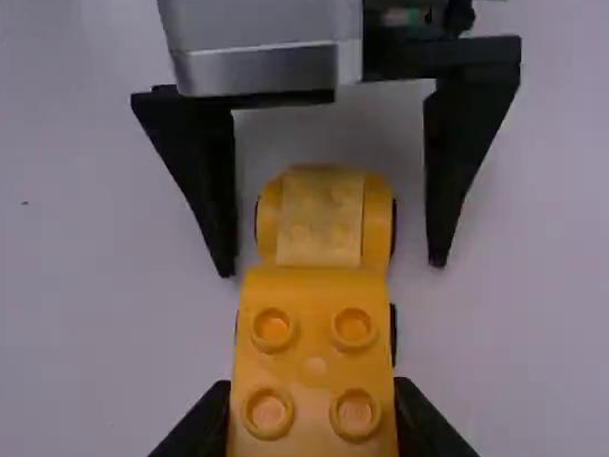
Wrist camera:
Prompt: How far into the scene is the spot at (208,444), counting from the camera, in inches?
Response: That's 2.7 inches.

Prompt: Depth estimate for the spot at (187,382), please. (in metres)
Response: Looks like 0.187 metres.

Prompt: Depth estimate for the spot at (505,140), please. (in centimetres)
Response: Depth: 22.2 centimetres.

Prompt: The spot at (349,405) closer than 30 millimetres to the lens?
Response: No.

